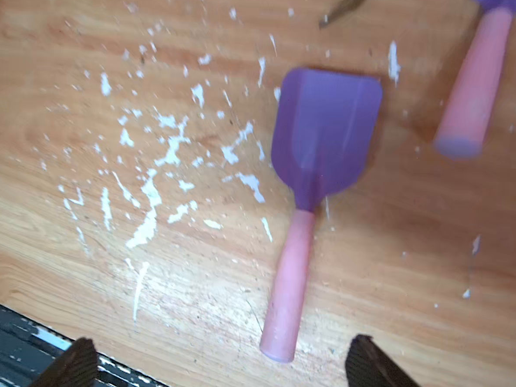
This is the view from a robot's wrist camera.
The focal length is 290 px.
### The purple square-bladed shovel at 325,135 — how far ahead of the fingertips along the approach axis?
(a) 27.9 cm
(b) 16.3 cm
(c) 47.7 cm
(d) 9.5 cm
(b)

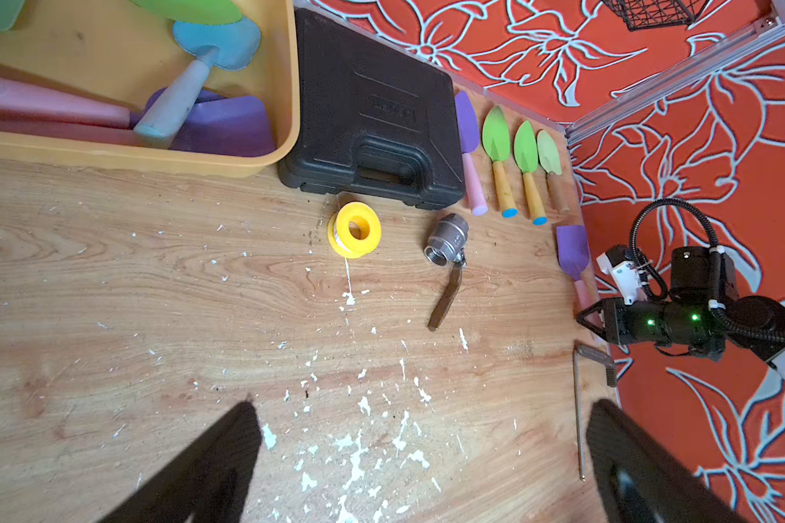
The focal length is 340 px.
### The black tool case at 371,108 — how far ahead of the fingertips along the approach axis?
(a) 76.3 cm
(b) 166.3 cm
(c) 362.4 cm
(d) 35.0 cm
(d)

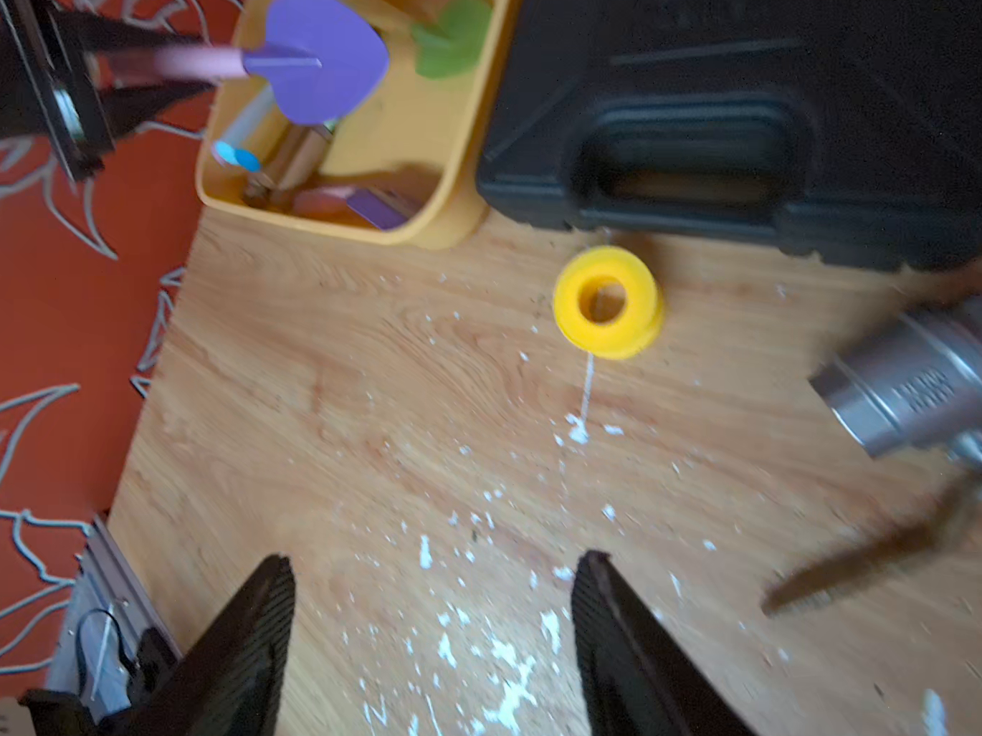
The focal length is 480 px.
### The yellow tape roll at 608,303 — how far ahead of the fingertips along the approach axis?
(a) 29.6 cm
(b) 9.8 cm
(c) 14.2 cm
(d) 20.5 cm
(d)

